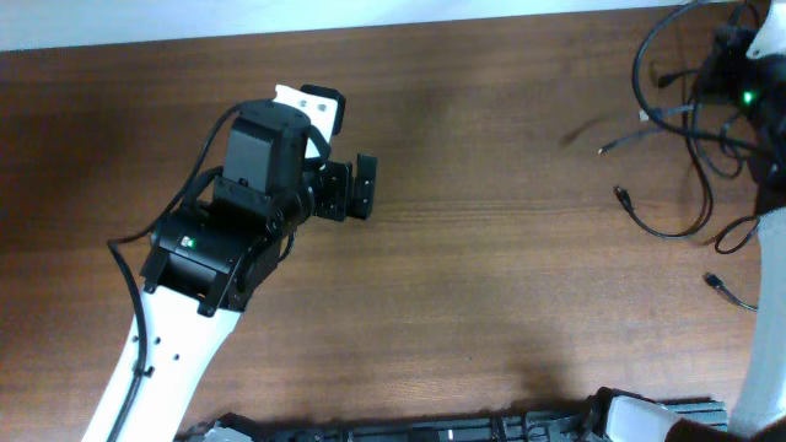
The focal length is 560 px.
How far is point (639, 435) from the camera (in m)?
0.601
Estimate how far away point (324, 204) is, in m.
0.573
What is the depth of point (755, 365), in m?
0.430
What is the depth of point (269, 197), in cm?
43.9
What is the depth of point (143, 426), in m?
0.387
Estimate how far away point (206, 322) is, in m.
0.399
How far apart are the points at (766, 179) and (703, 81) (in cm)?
16.1
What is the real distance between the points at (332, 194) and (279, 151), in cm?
13.1
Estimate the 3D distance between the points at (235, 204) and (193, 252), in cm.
5.8
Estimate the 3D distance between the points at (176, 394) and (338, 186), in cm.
24.6
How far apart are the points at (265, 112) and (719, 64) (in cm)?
43.1
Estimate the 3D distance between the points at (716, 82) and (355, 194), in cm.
37.7
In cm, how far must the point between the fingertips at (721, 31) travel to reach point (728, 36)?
4.4
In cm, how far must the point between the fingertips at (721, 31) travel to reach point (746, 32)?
8.1
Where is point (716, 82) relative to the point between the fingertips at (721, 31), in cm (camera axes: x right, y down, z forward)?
-4.3, 7.3, -6.5
